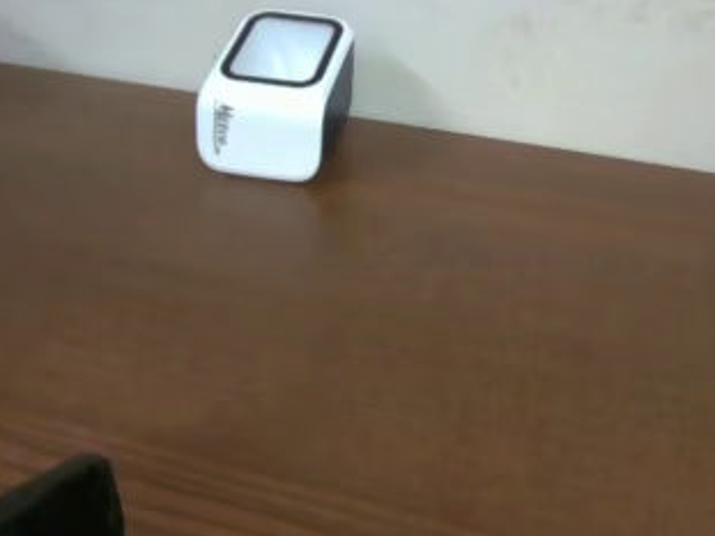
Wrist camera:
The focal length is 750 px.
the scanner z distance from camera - 20.7 inches.
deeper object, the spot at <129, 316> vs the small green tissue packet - Small green tissue packet not visible.
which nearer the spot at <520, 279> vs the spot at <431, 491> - The spot at <431, 491>.
